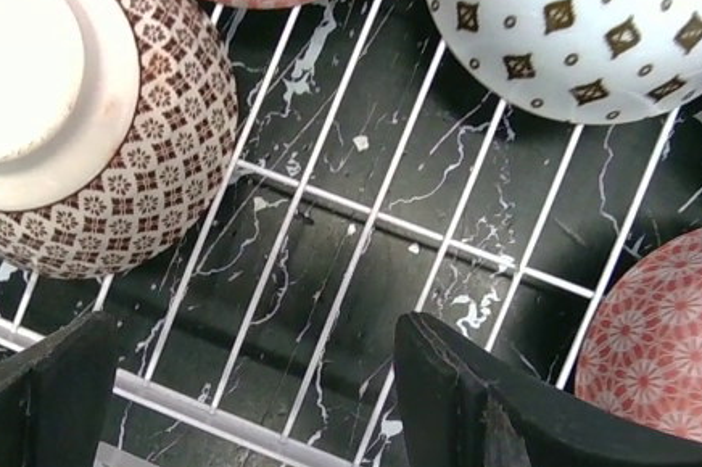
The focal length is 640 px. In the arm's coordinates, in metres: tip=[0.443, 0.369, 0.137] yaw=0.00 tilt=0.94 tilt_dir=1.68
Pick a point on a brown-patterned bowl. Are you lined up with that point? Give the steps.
Brown-patterned bowl: at (65, 102)
Going straight down, the gripper lands at: (301, 308)
Error right in the picture ≈ -0.052 m
Error up in the picture ≈ 0.056 m
Picture right, in the arm's axes = (cos(yaw), sin(yaw)) = (cos(0.00), sin(0.00)) = (1.000, 0.000)
Picture up, in the arm's axes = (-sin(yaw), cos(yaw)) = (0.000, 1.000)
Move = error right · picture right + error up · picture up = -0.052 · (1.000, 0.000) + 0.056 · (0.000, 1.000) = (-0.052, 0.056) m
Target = tip + move = (0.443, 0.369) + (-0.052, 0.056) = (0.391, 0.425) m
Length of the move = √((-0.052)² + 0.056²) = 0.076 m
Lined up (within 0.02 m)? 0.076 ≥ 0.02, so no
